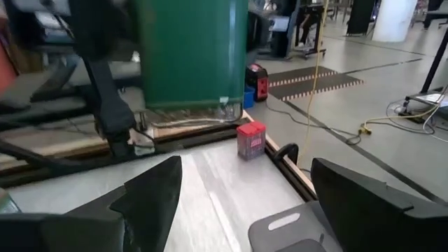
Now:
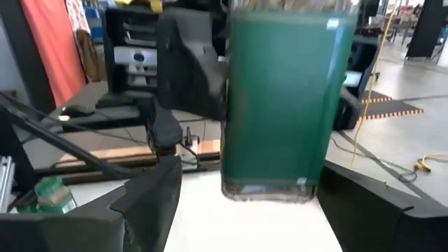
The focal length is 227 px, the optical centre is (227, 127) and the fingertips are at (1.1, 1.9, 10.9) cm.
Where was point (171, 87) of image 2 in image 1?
[89, 36]
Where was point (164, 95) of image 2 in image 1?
[83, 47]
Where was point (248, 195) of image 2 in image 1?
[175, 121]
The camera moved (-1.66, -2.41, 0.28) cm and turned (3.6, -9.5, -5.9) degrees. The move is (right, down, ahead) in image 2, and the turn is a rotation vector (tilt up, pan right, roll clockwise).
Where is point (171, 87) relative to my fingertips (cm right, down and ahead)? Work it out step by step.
In image 1: (89, 36)
Lens distortion: small
With the camera's turn undone = (89, 36) rotated by (-3.6, 9.5, 5.9) degrees = (147, 48)
Shift in y = 48 − 87 = -39 px
Pixels from centre = 48 − 127 = -79 px
Depth = (focal length × move down − pixels from centre × move ahead) / shift = (227 × (-2.41) − (-79) × 0.28) / (-39) = (-547.07 − (-22.12)) / (-39) = -524.95 / (-39) = 13.5 cm
Right of the camera = (x − centre x) × depth / focal length = (171 − 227) × 13.5 / 227 = -3.3 cm
Down from the camera = (y − centre y) × depth / focal length = (87 − 127) × 13.5 / 227 = -2.4 cm
Offset = (right, down, depth) − fingertips = (-3.3, -2.4, 13.5) − (1.1, 1.9, 10.9) = (-4.4, -4.3, 2.6) cm
Would the fingertips close on that exact spot? no
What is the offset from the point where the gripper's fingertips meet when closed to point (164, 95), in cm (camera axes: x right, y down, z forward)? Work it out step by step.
In image 1: (83, 47)
Lens distortion: small
With the camera's turn undone = (83, 47) rotated by (-3.6, 9.5, 5.9) degrees = (140, 57)
Shift in y = 57 − 95 = -38 px
Pixels from centre = 57 − 127 = -70 px
Depth = (focal length × move down − pixels from centre × move ahead) / shift = (227 × (-2.41) − (-70) × 0.28) / (-38) = (-547.07 − (-19.6)) / (-38) = -527.47 / (-38) = 13.9 cm
Right of the camera = (x − centre x) × depth / focal length = (164 − 227) × 13.9 / 227 = -3.9 cm
Down from the camera = (y − centre y) × depth / focal length = (95 − 127) × 13.9 / 227 = -2.0 cm
Offset = (right, down, depth) − fingertips = (-3.9, -2.0, 13.9) − (1.1, 1.9, 10.9) = (-5.0, -3.9, 3.0) cm
Would the fingertips close on that exact spot? no
